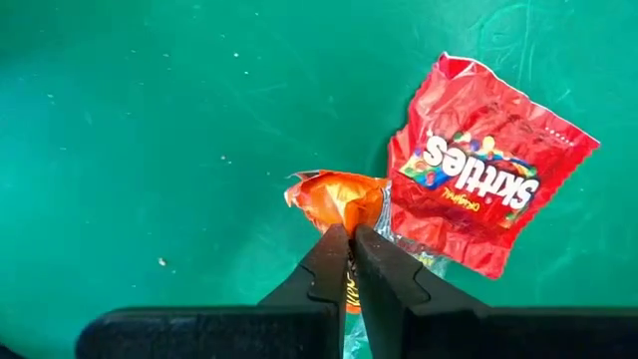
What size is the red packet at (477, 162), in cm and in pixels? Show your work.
Actual span: about 7.3 cm
Endpoints: (424, 243), (523, 94)
Span in the image = sqrt((523 - 424)^2 + (243 - 94)^2) = 179 px
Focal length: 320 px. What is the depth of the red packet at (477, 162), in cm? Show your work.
Depth = focal length * actual span / span in the image = 320 * 7.3 / 179 = 13.1 cm
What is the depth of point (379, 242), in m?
0.090
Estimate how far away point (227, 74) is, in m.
0.133
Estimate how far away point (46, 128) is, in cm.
14.3
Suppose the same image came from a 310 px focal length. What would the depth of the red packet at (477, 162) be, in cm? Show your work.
Depth = focal length * actual span / span in the image = 310 * 7.3 / 179 = 12.6 cm
